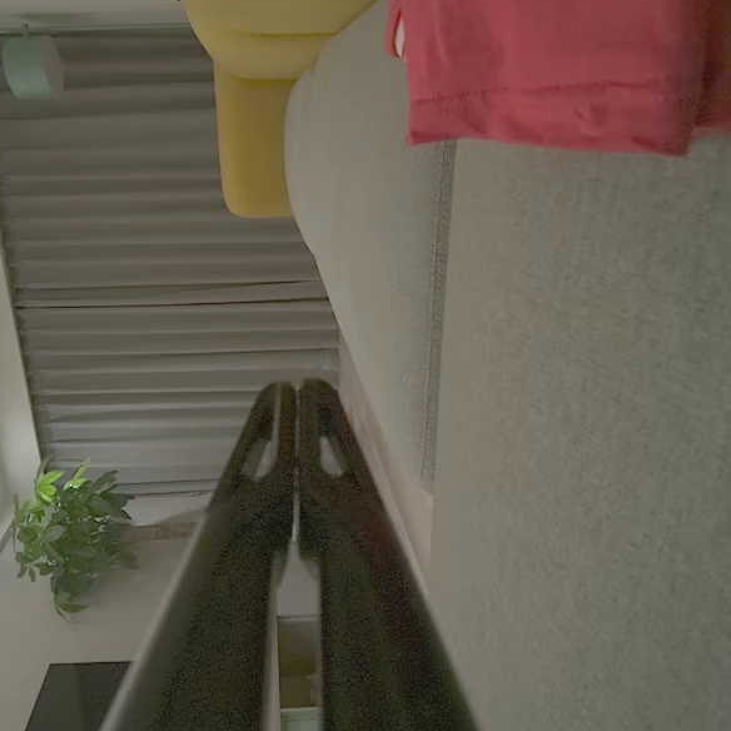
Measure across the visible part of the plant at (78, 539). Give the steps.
True size ≈ 59.1 cm
Edges: (15, 549), (124, 532)
Size in the image = √((124 − 15)² + (549 − 532)²) = 110 px
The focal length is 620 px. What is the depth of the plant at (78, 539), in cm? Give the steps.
Depth = focal length × true size ÷ size in the image = 620 × 59.1 ÷ 110 = 333.1 cm
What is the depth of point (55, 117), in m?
3.47
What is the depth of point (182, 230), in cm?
373.1
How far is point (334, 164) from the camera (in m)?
0.95
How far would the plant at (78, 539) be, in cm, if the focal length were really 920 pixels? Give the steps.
Depth = focal length × true size ÷ size in the image = 920 × 59.1 ÷ 110 = 494.3 cm
